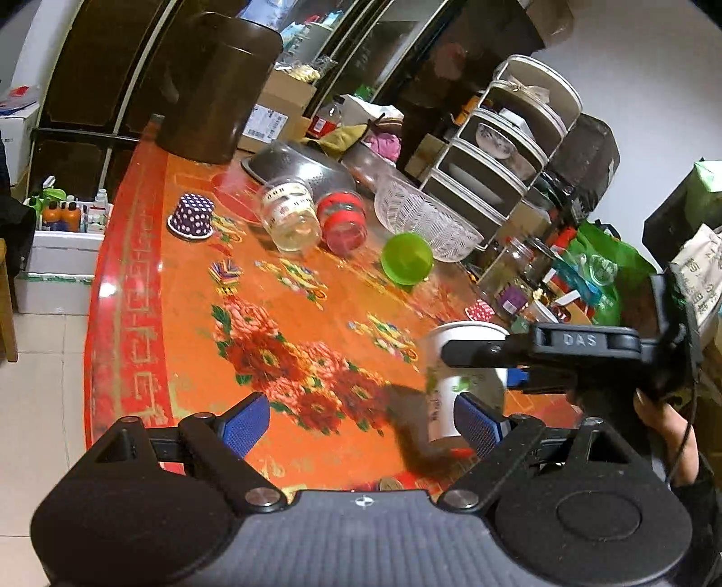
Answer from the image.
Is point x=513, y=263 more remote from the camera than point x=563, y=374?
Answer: Yes
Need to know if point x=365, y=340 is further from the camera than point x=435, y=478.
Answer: Yes
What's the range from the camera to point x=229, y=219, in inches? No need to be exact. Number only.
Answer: 15
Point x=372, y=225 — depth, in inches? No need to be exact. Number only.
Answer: 26
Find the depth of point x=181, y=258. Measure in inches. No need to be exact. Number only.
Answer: 11
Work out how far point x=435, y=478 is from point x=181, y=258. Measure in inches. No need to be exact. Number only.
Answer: 11
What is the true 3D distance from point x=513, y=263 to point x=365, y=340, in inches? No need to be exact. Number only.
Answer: 18
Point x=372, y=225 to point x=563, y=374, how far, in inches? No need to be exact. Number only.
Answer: 20
